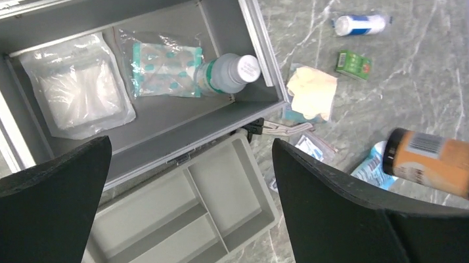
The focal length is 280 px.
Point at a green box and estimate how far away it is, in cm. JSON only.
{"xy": [353, 63], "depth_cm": 45.3}
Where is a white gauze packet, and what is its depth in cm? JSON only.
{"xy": [78, 86], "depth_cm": 31.7}
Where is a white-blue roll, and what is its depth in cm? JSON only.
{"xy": [360, 23], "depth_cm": 44.3}
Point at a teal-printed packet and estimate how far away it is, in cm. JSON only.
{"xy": [164, 71], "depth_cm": 36.0}
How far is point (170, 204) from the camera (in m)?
0.377
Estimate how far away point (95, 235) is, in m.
0.346
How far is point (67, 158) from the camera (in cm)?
10.7
